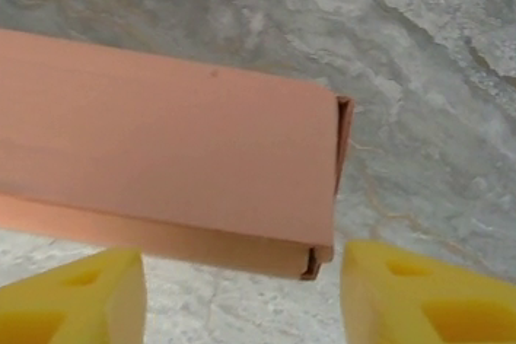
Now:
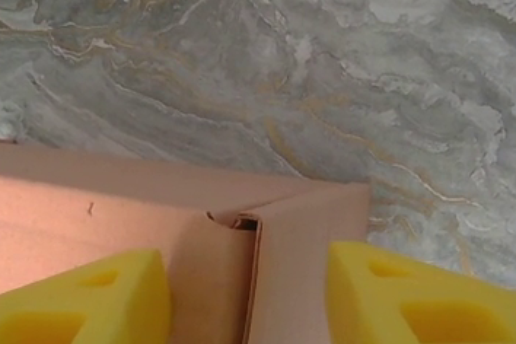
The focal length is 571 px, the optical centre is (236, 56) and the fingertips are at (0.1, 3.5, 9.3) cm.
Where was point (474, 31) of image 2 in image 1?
[388, 26]
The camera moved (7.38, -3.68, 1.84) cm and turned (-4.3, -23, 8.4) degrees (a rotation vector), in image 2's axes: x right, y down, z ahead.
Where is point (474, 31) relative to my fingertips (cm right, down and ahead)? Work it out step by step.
In image 1: (388, 26)
Lens distortion: small
Without the rotation = (388, 26) rotated by (4.3, 23, -8.4) degrees = (671, -76)
Disparity in x = 671 - 474 = 197 px
Pixels from centre = 671 - 236 = 435 px
Depth = (focal length * move right - pixels from centre * move ahead) / disparity = (571 * 7.38 - 435 * 1.84) / 197 = (4213.98 - 800.4) / 197 = 3413.58 / 197 = 17.3 cm
Right of the camera = (x - centre x) * depth / focal length = (474 - 236) * 17.3 / 571 = 7.2 cm
Down from the camera = (y - centre y) * depth / focal length = (31 - 56) * 17.3 / 571 = -0.8 cm
Offset = (right, down, depth) - fingertips = (7.2, -0.8, 17.3) - (0.1, 3.5, 9.3) = (7.1, -4.3, 8.0) cm
Between the fingers? no
